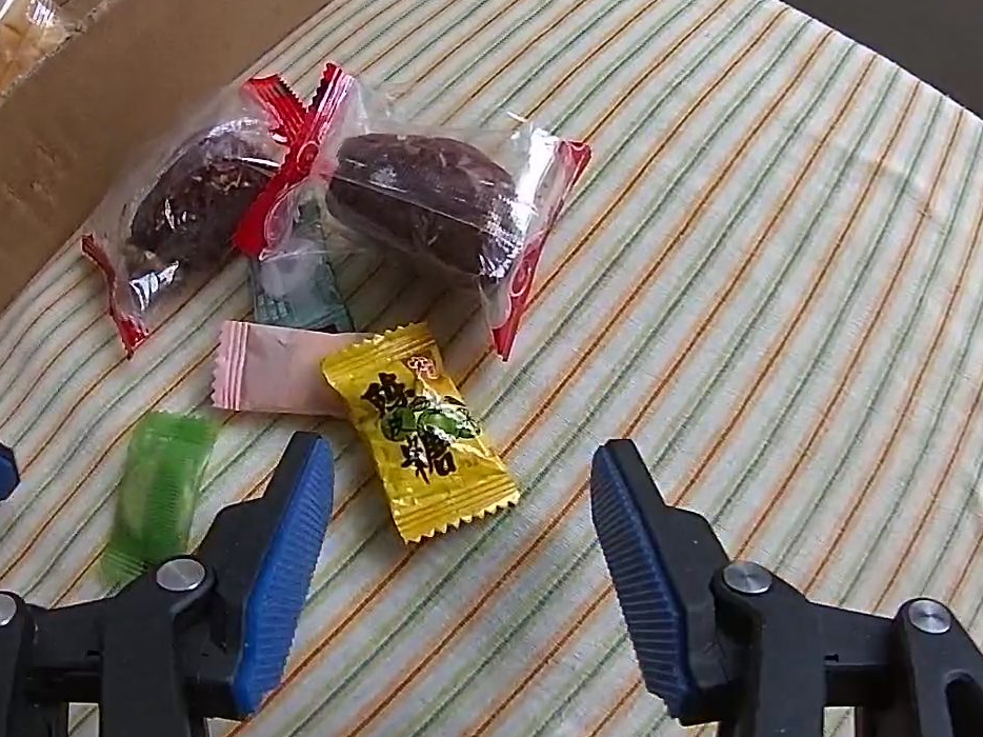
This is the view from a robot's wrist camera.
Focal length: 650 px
If the photo were rotated 180 degrees, which side would the pink wrapper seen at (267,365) end up on, right or left?
Right.
If the pink wrapper slides right in the image, does the sideways gap between it and the yellow candy seen at (437,460) get smaller?
Yes.
